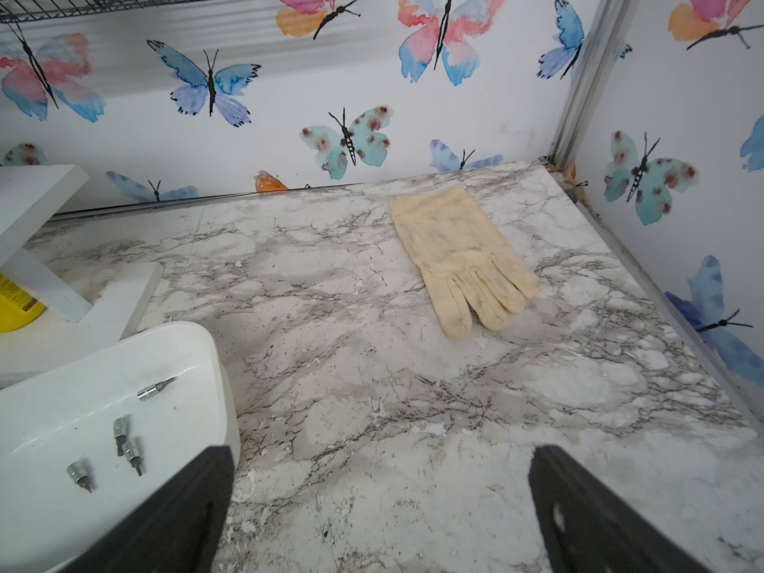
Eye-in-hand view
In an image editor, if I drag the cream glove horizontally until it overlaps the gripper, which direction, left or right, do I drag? Left
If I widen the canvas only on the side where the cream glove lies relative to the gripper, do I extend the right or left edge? Right
